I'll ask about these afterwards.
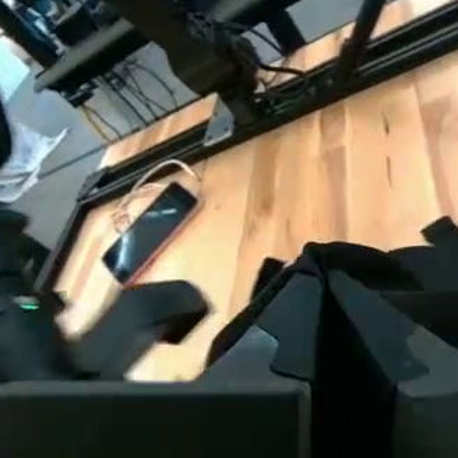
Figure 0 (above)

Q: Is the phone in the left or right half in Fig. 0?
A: left
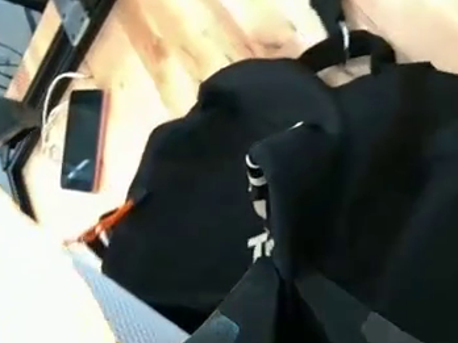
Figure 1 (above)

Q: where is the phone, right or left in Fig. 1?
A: left
